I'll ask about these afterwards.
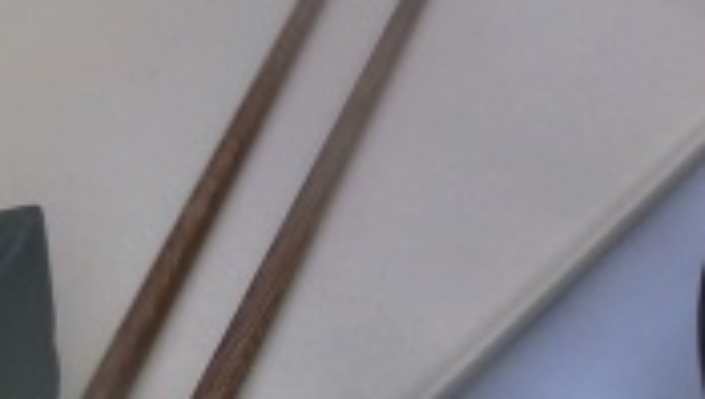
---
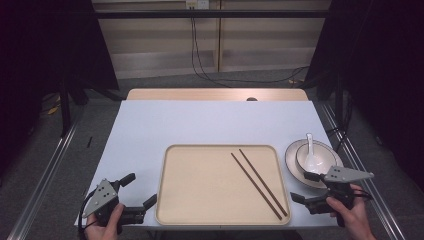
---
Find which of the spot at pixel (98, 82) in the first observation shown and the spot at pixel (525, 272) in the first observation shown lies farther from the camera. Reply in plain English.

Of the two, the spot at pixel (98, 82) in the first observation shown and the spot at pixel (525, 272) in the first observation shown, the farther is the spot at pixel (98, 82) in the first observation shown.

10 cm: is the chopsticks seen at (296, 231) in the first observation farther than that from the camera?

Yep.

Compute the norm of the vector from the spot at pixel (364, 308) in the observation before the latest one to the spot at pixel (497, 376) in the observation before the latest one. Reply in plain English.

Measured in 3D, the distance from the spot at pixel (364, 308) in the observation before the latest one to the spot at pixel (497, 376) in the observation before the latest one is 3.1 cm.

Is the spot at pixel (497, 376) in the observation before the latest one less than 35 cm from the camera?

Yep.

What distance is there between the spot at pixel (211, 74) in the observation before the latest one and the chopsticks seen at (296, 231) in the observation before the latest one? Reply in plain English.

Between the spot at pixel (211, 74) in the observation before the latest one and the chopsticks seen at (296, 231) in the observation before the latest one, the distance is 6.3 cm.

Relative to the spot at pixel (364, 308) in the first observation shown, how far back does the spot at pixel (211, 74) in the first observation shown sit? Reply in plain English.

The extra depth of the spot at pixel (211, 74) in the first observation shown over the spot at pixel (364, 308) in the first observation shown is 5.3 cm.

